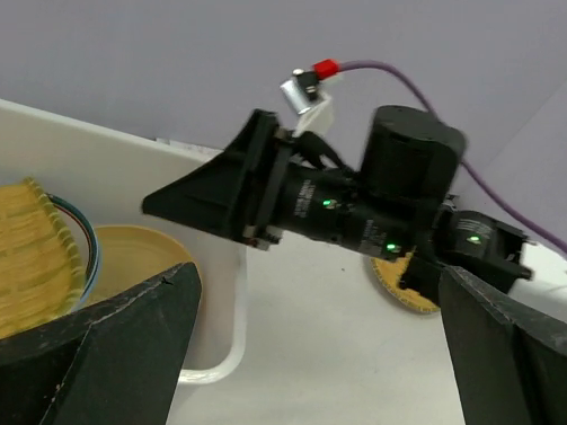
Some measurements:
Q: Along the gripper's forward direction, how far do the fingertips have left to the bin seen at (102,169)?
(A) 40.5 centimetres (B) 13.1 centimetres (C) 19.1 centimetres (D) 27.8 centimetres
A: (D) 27.8 centimetres
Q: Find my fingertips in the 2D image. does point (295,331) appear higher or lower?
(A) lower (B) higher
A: (A) lower
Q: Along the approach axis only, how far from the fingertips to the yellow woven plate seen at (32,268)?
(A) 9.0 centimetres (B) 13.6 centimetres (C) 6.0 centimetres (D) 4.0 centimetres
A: (B) 13.6 centimetres
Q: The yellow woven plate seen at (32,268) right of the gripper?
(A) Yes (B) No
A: (B) No
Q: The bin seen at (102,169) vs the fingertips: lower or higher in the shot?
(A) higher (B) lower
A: (A) higher
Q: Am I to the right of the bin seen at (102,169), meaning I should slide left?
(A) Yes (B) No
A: (A) Yes
